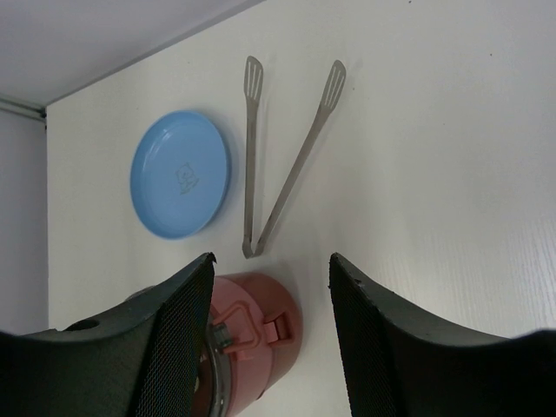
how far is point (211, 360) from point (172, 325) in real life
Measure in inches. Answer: Roughly 8.2 in in a straight line.
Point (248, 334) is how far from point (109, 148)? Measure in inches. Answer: Looks like 19.9 in.
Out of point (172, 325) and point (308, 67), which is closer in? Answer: Point (172, 325) is closest.
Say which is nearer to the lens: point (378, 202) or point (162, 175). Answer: Point (378, 202) is in front.
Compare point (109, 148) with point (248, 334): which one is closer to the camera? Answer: point (248, 334)
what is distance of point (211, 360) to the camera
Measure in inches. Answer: I'd say 10.8 in.
